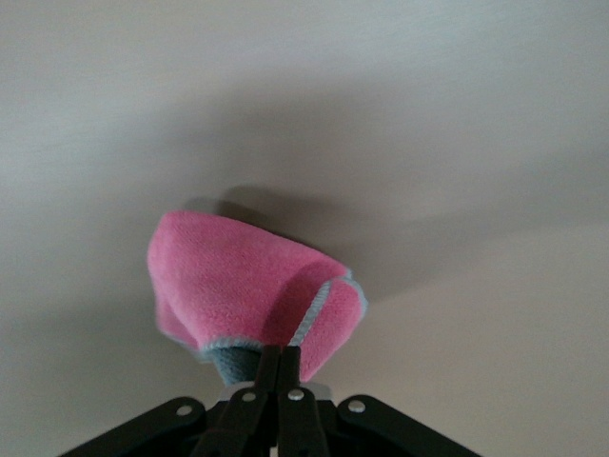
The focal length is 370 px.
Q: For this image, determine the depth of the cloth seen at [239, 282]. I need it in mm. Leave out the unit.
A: 198
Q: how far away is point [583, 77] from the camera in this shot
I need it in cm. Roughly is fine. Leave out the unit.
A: 21
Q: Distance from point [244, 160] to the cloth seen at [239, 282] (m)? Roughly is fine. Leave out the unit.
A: 0.09
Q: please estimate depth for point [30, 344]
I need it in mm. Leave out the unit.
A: 330
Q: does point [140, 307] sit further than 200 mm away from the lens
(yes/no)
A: yes
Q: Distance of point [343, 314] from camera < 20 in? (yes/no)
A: yes
